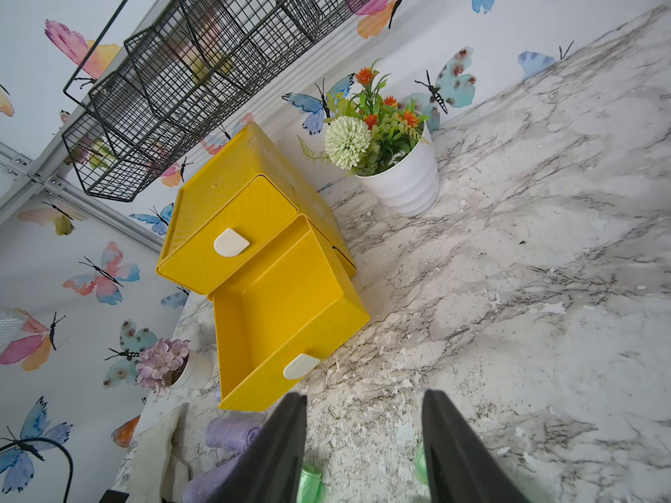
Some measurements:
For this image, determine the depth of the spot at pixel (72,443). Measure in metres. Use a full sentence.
From where the picture was taken, the spot at pixel (72,443) is about 0.623 metres away.
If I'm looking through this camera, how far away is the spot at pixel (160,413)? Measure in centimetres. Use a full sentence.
From the viewpoint of this photo, the spot at pixel (160,413) is 61.3 centimetres away.
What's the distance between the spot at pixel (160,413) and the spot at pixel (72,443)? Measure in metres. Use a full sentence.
The direct distance between the spot at pixel (160,413) and the spot at pixel (72,443) works out to 0.186 metres.
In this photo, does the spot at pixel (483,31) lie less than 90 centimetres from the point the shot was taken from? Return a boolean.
true
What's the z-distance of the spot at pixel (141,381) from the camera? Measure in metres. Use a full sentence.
Looking through the camera, the spot at pixel (141,381) is about 0.511 metres away.
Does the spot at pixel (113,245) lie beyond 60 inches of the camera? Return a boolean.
false
